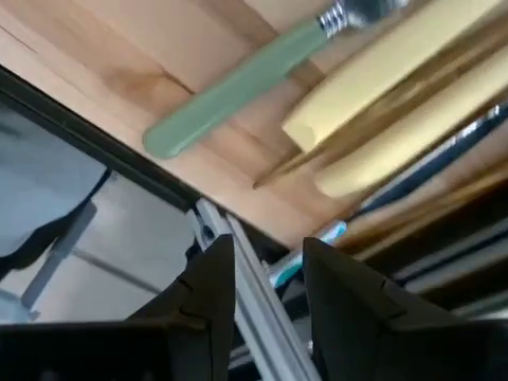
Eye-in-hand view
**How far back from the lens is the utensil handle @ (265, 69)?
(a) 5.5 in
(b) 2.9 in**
a

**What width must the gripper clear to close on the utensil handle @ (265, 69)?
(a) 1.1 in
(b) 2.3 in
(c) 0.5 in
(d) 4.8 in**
c

